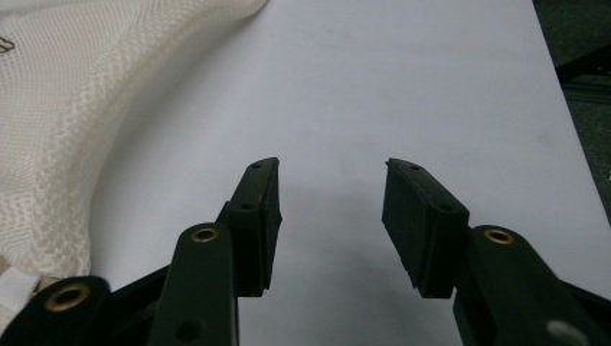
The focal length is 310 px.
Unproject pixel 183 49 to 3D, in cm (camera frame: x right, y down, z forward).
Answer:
(-8.0, -8.1, 20.5)

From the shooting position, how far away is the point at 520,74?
0.176 metres

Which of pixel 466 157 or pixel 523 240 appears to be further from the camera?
pixel 466 157

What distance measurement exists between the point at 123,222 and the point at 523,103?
0.210 meters

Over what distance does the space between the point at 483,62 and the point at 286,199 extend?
0.472 ft

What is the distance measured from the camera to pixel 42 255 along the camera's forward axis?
0.416 feet

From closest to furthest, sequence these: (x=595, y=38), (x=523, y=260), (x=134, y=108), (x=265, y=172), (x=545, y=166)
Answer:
(x=523, y=260), (x=265, y=172), (x=545, y=166), (x=134, y=108), (x=595, y=38)

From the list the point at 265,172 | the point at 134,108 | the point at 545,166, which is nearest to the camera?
the point at 265,172

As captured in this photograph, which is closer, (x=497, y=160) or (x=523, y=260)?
(x=523, y=260)

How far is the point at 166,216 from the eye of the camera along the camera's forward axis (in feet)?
0.479

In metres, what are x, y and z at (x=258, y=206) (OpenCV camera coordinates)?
(-0.011, 0.008, 0.075)

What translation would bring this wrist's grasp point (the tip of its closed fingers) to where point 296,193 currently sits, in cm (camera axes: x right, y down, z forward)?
(-1.3, 0.3, 3.4)

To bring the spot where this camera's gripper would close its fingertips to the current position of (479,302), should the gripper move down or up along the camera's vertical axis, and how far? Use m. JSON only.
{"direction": "down", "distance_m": 0.020}

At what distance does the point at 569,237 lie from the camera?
122 millimetres

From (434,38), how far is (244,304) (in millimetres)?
194

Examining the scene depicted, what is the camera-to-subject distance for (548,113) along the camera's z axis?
0.158 m

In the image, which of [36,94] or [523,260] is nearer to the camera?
[523,260]

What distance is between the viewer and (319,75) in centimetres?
19.3

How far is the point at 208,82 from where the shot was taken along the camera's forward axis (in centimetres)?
20.0

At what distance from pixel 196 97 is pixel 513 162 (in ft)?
0.575

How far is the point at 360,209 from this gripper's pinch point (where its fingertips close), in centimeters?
3.2

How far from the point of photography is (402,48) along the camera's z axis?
0.656ft

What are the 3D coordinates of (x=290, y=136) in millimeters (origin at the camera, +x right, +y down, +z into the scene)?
(-8, -19, 167)

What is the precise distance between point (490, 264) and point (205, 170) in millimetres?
133

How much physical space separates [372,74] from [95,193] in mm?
166

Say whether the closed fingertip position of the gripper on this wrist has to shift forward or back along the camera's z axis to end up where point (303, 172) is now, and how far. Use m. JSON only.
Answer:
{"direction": "forward", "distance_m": 0.040}

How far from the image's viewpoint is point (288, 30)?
224mm
